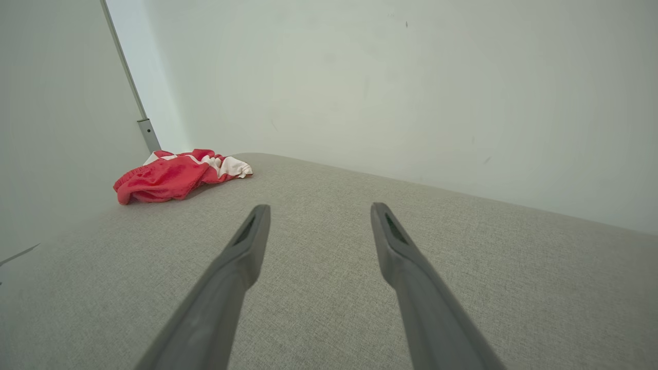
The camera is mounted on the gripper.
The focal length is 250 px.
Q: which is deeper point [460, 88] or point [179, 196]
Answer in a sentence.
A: Point [460, 88] lies farther out.
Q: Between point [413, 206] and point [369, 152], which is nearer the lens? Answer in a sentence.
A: Point [413, 206] sits closer.
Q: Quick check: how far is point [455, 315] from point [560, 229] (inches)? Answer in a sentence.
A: It's about 12.2 in.
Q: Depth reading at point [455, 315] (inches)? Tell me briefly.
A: Depth: 2.5 in.
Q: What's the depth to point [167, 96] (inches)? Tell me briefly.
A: 40.6 in.
